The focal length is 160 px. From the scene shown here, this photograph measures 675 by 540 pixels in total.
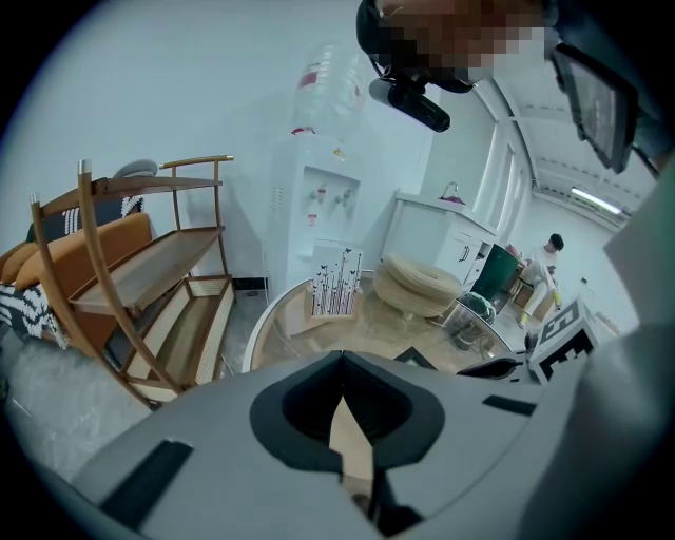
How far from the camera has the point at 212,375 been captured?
1.492 ft

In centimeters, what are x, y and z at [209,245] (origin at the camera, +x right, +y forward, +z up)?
(-51.4, 51.6, 9.9)

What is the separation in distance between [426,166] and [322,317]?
1.432m

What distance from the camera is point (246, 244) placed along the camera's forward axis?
2.850 feet

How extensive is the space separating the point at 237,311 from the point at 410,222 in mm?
1235

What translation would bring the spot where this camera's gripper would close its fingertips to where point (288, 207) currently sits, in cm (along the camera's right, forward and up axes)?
(-17.5, 36.4, 25.5)

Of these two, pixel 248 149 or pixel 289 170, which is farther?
pixel 248 149

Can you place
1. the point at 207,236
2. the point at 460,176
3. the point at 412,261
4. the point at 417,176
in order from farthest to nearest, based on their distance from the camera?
1. the point at 460,176
2. the point at 417,176
3. the point at 207,236
4. the point at 412,261

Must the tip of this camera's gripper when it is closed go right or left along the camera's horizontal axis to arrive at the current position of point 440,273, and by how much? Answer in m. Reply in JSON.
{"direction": "right", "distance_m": 0.257}

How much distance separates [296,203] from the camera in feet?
1.534

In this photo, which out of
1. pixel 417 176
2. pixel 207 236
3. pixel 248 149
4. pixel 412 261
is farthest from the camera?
pixel 417 176

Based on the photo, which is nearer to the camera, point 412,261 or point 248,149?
point 412,261

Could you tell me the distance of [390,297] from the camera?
0.362 meters

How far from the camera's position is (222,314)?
63.4 centimetres

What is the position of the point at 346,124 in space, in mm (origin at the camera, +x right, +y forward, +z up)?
(32, 730, 843)

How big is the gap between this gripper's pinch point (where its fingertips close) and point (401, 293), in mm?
270

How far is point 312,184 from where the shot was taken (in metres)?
0.478

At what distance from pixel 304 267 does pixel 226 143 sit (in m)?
0.770

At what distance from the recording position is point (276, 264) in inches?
24.62

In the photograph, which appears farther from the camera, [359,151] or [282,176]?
[359,151]

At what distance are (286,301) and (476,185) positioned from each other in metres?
2.407

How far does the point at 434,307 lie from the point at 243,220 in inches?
38.24

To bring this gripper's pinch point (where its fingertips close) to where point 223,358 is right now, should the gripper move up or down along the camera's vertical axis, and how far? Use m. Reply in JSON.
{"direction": "down", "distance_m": 0.350}

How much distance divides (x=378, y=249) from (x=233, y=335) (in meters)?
1.129

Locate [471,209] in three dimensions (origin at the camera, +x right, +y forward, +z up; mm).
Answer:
(1696, 1644, 793)

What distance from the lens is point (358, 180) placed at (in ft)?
1.840

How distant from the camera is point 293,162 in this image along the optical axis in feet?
1.376
